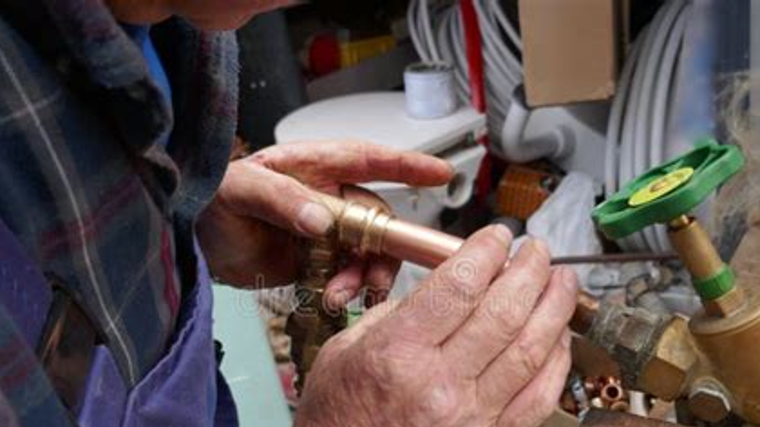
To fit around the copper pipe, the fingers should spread two centimetres.
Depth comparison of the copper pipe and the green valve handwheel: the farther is the copper pipe.
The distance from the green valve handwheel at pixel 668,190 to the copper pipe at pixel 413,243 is eighteen centimetres.
